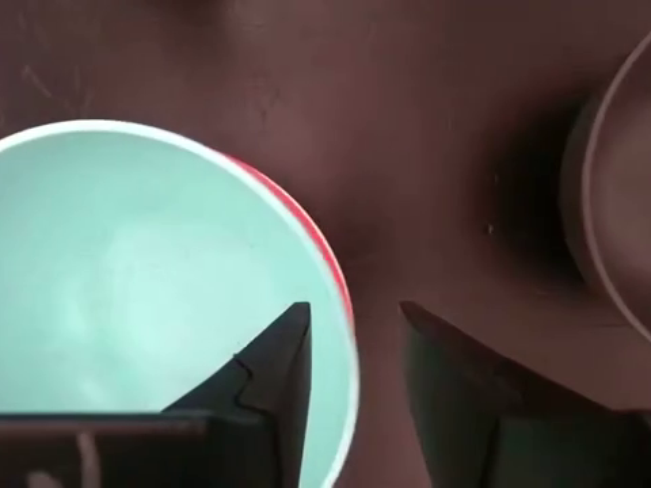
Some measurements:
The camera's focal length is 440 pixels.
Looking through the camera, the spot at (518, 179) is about 22.3 centimetres away.
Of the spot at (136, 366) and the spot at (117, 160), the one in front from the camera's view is the spot at (117, 160).
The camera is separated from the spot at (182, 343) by 20.9 centimetres.
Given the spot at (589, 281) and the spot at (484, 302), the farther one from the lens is the spot at (484, 302).
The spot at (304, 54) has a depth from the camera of 22.4 centimetres.
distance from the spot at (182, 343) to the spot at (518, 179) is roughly 18.5 centimetres
